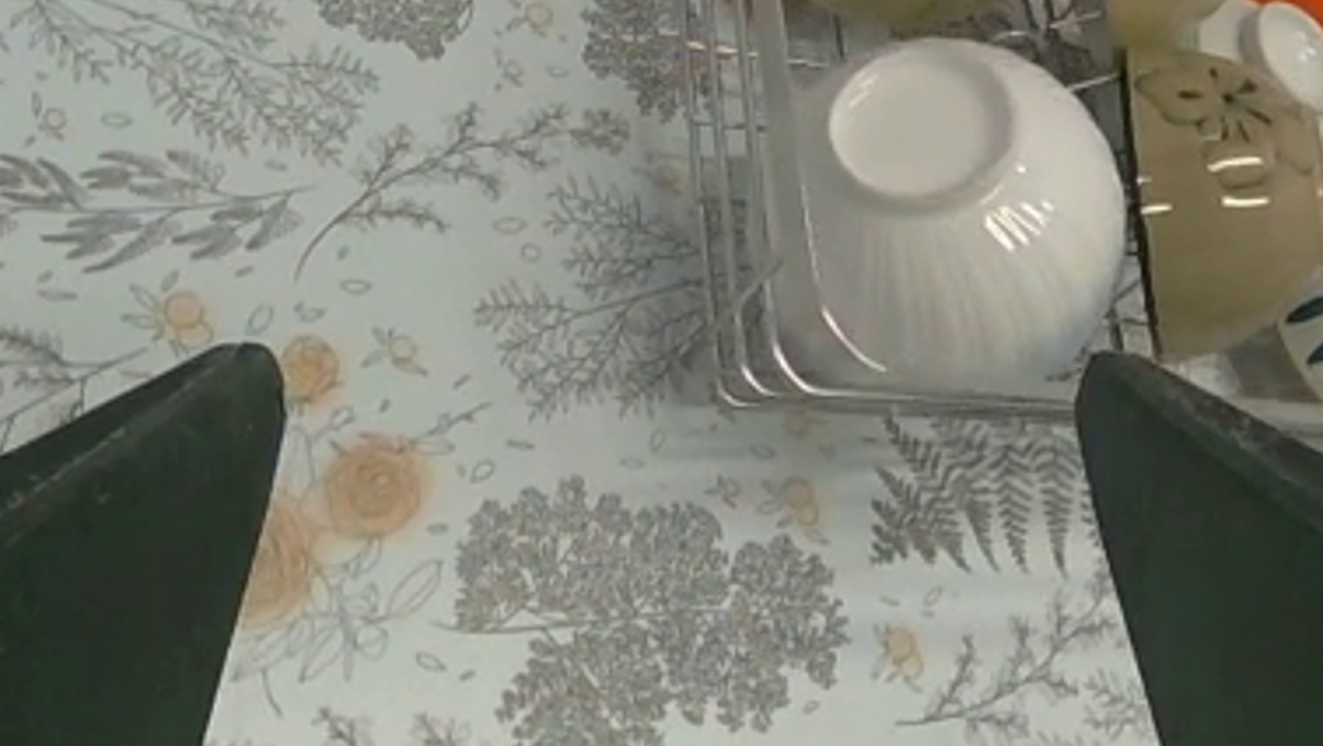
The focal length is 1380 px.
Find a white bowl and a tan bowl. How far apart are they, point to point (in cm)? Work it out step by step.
White bowl: at (964, 183), depth ≈ 37.5 cm
Tan bowl: at (1233, 208), depth ≈ 43.1 cm
Difference across the image ≈ 9.7 cm
Depth difference = 43.1 - 37.5 = 5.6 cm
Distance = √(difference across the image² + depth difference²) = √(9.7² + 5.6²) = 11.2 cm
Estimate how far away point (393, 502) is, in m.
0.396
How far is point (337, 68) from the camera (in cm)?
44.2
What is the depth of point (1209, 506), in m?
0.115
